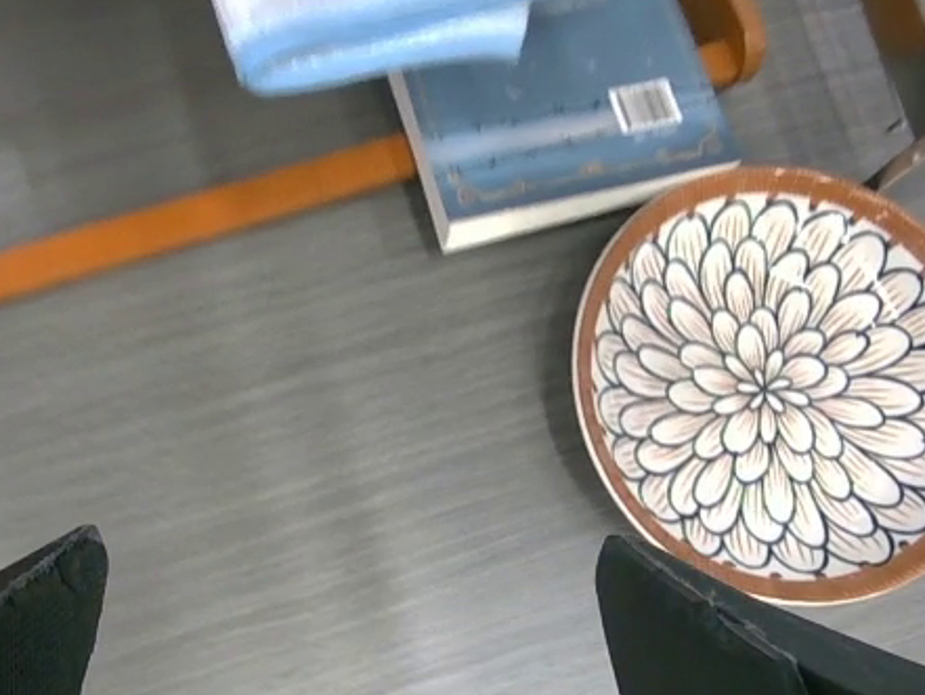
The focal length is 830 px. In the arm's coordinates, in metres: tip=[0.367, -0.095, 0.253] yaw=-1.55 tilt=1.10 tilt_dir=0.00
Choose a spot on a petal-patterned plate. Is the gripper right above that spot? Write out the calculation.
Petal-patterned plate: pixel (791, 385)
Going straight down, the gripper lands at: (348, 599)
Error right in the image ≈ 0.216 m
Error up in the image ≈ 0.102 m
Image right, in the arm's axes = (cos(yaw), sin(yaw)) = (cos(-1.55), sin(-1.55)) = (0.021, -1.000)
Image up, in the arm's axes = (-sin(yaw), cos(yaw)) = (1.000, 0.021)
Move = error right × image right + error up × image up = 0.216 × (0.021, -1.000) + 0.102 × (1.000, 0.021) = (0.107, -0.214) m
New position = tip + move = (0.367, -0.095) + (0.107, -0.214) = (0.474, -0.309) m
Distance to move = √(0.107² + (-0.214)²) = 0.239 m
Lined up (within 0.02 m)? 0.239 ≥ 0.02, so no
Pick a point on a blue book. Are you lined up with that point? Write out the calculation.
Blue book: pixel (554, 137)
Going straight down, the gripper lands at: (348, 599)
Error right in the image ≈ 0.094 m
Error up in the image ≈ 0.207 m
Image right, in the arm's axes = (cos(yaw), sin(yaw)) = (cos(-1.55), sin(-1.55)) = (0.021, -1.000)
Image up, in the arm's axes = (-sin(yaw), cos(yaw)) = (1.000, 0.021)
Move = error right × image right + error up × image up = 0.094 × (0.021, -1.000) + 0.207 × (1.000, 0.021) = (0.209, -0.090) m
New position = tip + move = (0.367, -0.095) + (0.209, -0.090) = (0.576, -0.185) m
Distance to move = √(0.209² + (-0.090)²) = 0.228 m
Lined up (within 0.02 m)? 0.228 ≥ 0.02, so no
